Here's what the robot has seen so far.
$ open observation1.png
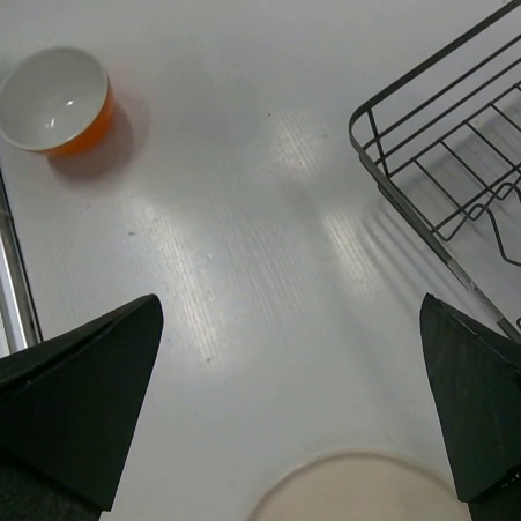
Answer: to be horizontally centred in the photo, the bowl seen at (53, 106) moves right.
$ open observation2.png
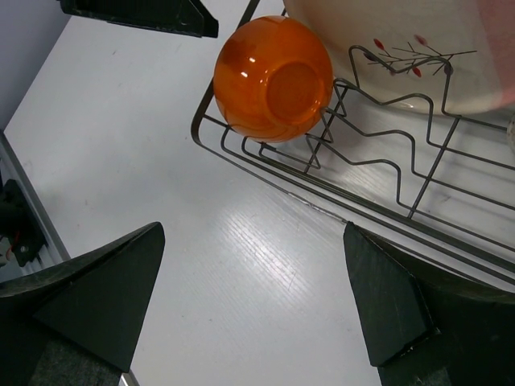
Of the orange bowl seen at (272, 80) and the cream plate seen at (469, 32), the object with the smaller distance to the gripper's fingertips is the orange bowl.
